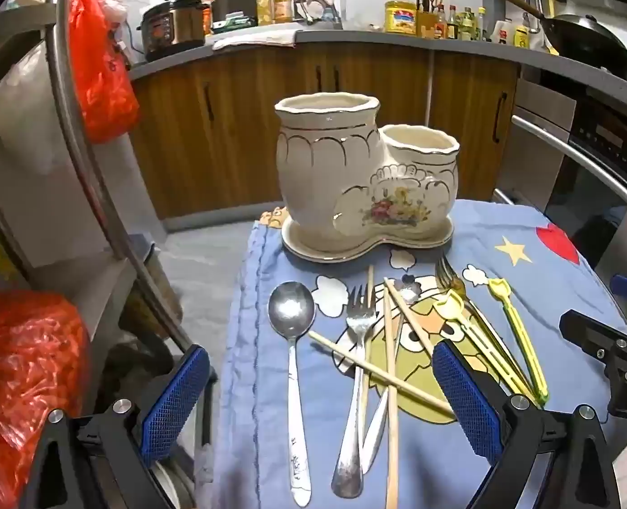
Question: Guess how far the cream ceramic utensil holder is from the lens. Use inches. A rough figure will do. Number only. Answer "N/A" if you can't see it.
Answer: 8

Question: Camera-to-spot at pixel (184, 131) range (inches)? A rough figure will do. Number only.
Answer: 36

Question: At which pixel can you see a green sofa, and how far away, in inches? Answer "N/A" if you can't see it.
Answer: N/A

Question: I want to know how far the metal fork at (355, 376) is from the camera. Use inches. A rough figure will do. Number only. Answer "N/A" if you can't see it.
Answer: 7

